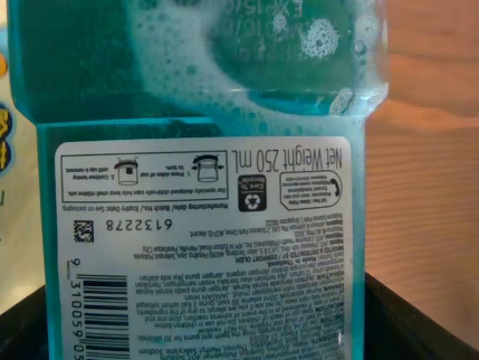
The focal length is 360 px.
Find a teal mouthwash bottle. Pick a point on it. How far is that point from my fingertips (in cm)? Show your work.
Where the fingertips would meet: at (203, 294), depth ≈ 9.5 cm
Teal mouthwash bottle: at (200, 69), depth ≈ 6.7 cm
Forward = object depth - fingertip depth = 6.7 - 9.5 = -2.8 cm
Right of the fingertips ≈ 0.0 cm
Down from the fingertips ≈ -5.1 cm
Distance = sqrt(forward^2 + right^2 + down^2) = sqrt((-2.8)^2 + 0.0^2 + (-5.1)^2) = 5.8 cm
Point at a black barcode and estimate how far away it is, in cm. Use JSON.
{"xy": [106, 321], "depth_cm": 6.6}
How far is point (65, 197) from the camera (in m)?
0.067
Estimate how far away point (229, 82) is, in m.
0.067
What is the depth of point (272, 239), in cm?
6.8
